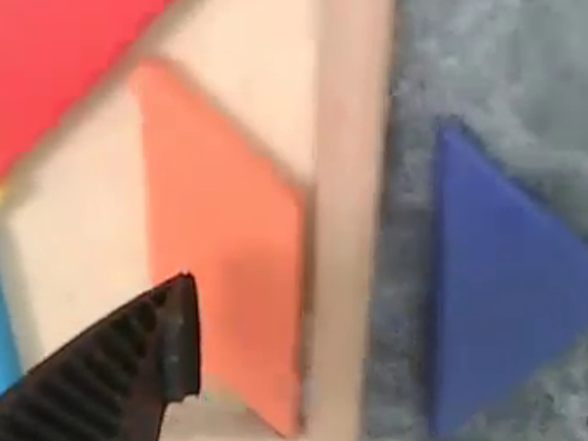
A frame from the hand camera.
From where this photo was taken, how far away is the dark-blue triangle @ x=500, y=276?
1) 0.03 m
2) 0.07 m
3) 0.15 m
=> 3
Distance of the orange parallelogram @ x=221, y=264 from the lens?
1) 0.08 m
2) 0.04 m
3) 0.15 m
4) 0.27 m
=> 3
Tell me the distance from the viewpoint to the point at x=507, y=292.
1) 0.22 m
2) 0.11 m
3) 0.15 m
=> 3
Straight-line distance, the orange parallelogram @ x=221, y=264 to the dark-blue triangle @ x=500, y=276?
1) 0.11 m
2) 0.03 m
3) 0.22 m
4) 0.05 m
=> 4
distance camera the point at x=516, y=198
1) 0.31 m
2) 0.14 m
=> 2
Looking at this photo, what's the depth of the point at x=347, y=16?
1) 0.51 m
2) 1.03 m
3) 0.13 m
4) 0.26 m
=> 3
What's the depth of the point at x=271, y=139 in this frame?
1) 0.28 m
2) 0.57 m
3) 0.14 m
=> 3
